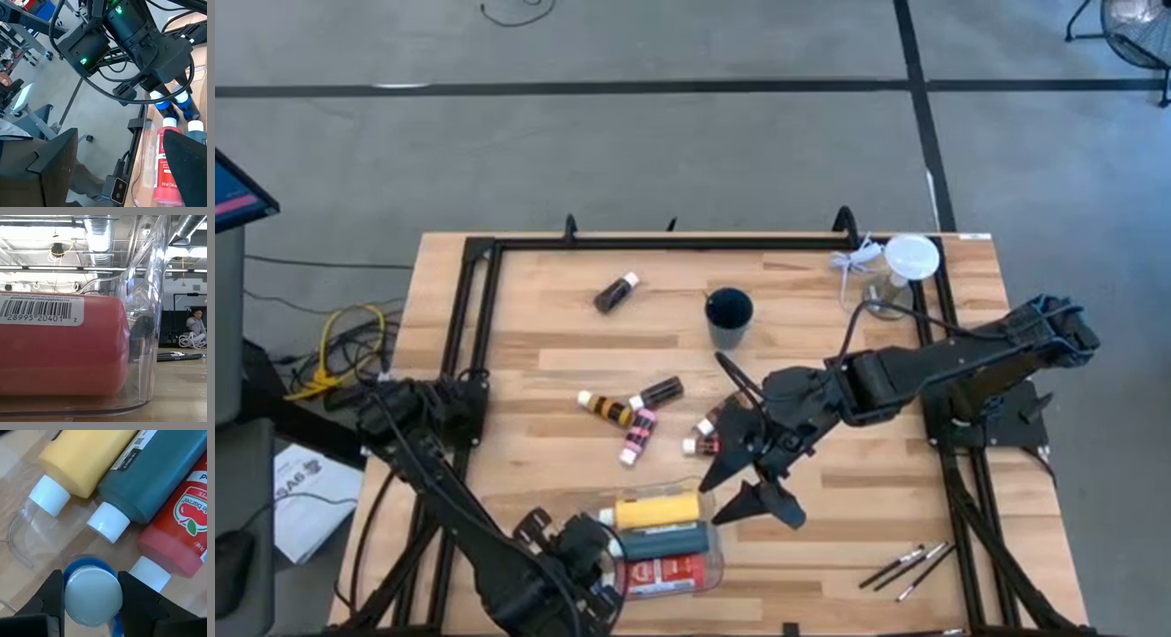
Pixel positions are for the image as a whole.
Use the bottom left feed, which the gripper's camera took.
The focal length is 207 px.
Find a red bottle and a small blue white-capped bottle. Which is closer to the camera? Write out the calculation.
Red bottle: at (202, 510), depth ≈ 13.8 cm
Small blue white-capped bottle: at (90, 596), depth ≈ 9.1 cm
Comparison: 9.1 < 13.8
Closer: small blue white-capped bottle
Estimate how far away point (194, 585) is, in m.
0.191
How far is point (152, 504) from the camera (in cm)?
14.5
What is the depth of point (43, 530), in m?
0.195
